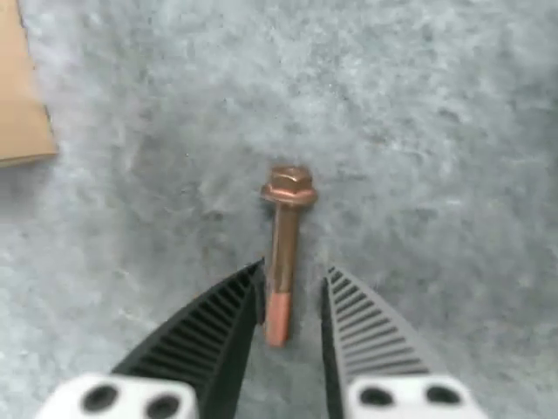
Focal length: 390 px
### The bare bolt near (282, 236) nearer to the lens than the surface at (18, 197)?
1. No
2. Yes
2.

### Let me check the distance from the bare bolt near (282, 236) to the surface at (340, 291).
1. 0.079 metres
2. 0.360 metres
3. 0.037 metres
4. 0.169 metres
3.

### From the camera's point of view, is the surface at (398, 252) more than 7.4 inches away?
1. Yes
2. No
2.

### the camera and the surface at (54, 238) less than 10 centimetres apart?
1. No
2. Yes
1.

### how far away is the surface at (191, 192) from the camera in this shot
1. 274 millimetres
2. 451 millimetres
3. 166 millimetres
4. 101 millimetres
3.

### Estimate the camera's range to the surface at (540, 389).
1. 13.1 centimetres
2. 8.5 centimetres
1.

